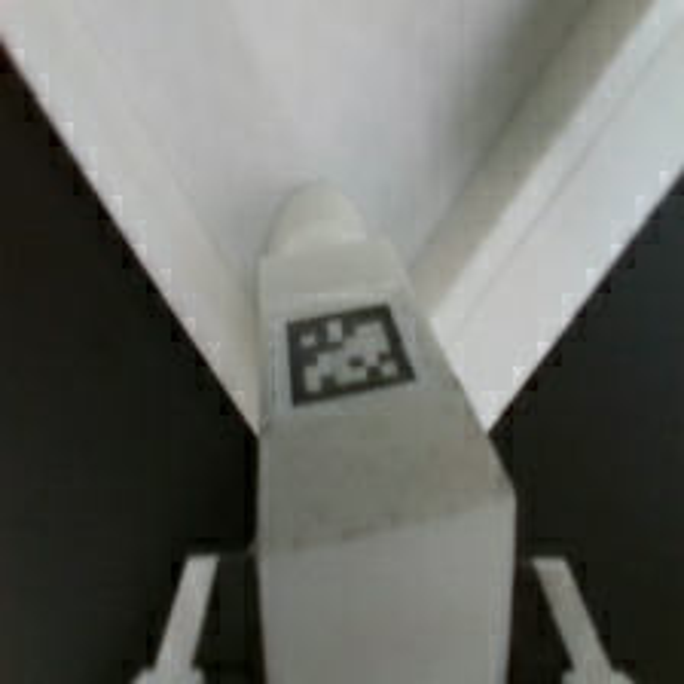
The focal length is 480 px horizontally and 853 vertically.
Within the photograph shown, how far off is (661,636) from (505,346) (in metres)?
0.13

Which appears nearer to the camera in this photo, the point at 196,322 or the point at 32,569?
the point at 196,322

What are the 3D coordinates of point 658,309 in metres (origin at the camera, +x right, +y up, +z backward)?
(0.111, 0.005, -0.172)

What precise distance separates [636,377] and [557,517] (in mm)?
41

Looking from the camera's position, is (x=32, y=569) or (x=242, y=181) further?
(x=32, y=569)

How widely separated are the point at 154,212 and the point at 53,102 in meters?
0.03

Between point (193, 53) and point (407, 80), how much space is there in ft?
0.20

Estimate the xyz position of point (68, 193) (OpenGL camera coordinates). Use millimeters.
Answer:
(-81, 23, -141)

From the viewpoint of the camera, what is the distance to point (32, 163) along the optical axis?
0.454 feet

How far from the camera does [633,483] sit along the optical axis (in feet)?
0.61

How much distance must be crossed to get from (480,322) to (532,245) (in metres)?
0.02

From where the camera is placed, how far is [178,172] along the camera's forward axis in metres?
0.14

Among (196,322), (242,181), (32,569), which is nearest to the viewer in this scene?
(196,322)

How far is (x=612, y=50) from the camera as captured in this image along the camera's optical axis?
0.12 m

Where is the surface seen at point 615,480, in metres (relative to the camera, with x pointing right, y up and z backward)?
(0.103, -0.031, -0.186)

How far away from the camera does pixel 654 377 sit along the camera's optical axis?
0.18m

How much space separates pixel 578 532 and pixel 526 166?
0.329ft

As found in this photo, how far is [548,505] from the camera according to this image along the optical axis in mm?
184

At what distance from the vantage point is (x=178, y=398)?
16.0 centimetres

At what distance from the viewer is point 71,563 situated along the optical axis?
0.17 m

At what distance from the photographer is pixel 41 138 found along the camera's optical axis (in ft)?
0.45

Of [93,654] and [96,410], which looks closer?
[96,410]

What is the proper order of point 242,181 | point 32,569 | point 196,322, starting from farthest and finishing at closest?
point 32,569
point 242,181
point 196,322
